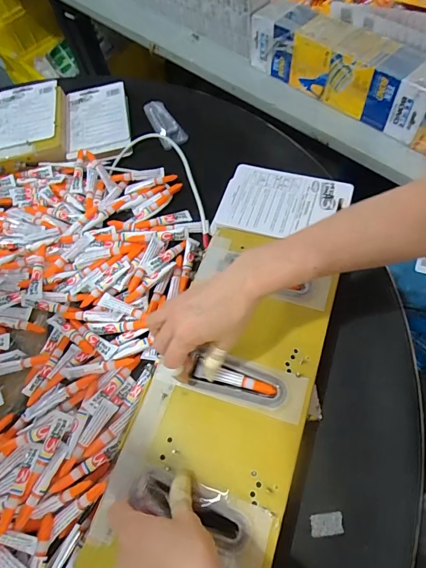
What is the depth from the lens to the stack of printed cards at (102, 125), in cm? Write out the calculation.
Edge pixels: (98, 86), (98, 155)
True size across the line of sight ≈ 12.4 cm
Apparent size = 155 - 86 = 69 px
Focal length ≈ 370 px
Distance from the camera = focal length * true size / apparent size = 370 * 12.4 / 69 = 66.5 cm
